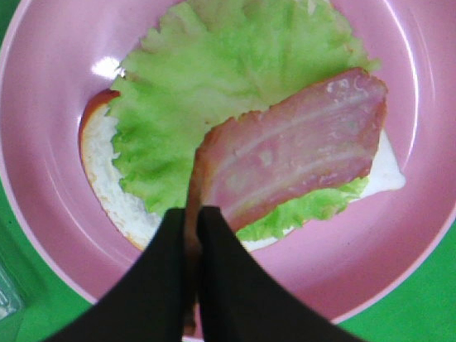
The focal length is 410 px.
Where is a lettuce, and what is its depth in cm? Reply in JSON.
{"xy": [234, 48], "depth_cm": 17.0}
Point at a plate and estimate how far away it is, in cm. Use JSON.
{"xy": [85, 11], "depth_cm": 17.9}
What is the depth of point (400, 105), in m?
0.196
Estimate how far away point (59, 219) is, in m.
0.194
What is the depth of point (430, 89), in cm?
19.0
